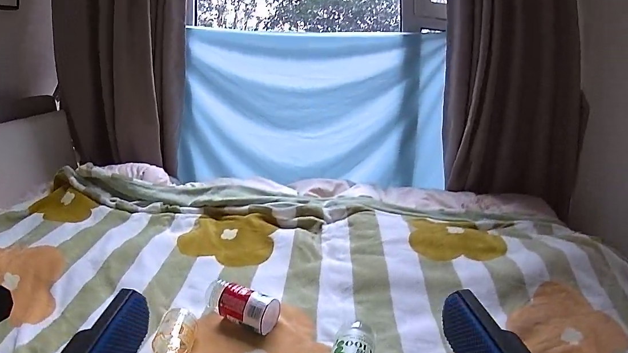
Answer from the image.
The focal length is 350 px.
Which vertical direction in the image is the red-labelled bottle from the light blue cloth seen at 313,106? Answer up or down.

Down.

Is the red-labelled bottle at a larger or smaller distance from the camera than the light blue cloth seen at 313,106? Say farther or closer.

Closer.

